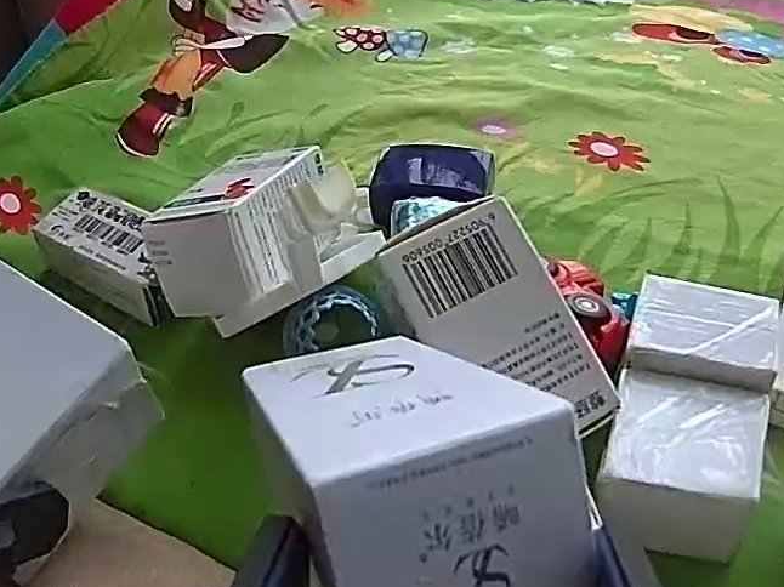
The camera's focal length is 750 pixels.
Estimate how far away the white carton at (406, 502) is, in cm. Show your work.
Real size ~ 4.0 cm
Edge pixels: (306, 527), (581, 460)
Apparent size = sqrt((581 - 306)**2 + (527 - 460)**2) = 283 px
Distance = focal length * real size / apparent size = 750 * 4.0 / 283 = 10.6 cm
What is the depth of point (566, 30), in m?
0.463
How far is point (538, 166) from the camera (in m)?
0.344
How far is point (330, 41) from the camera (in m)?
0.442
